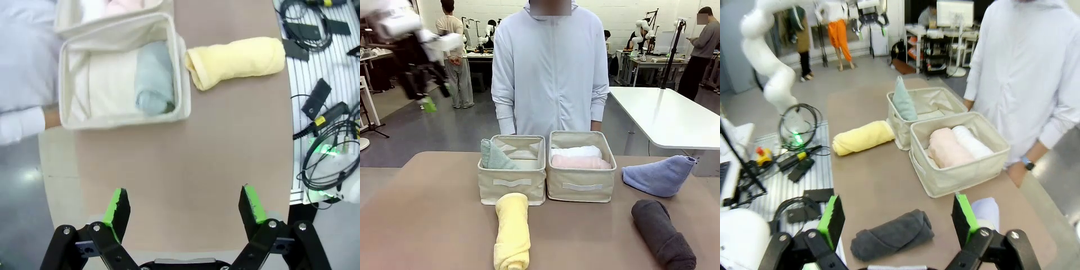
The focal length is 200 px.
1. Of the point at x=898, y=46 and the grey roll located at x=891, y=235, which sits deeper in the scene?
The point at x=898, y=46
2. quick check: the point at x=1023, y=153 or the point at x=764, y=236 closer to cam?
The point at x=764, y=236
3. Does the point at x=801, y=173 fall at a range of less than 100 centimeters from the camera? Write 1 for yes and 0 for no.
1
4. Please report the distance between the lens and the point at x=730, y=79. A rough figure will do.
302 centimeters
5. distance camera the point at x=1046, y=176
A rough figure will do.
170 centimeters
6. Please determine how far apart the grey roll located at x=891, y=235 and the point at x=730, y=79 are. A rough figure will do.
456 centimeters
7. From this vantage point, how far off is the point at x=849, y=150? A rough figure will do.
72 centimeters
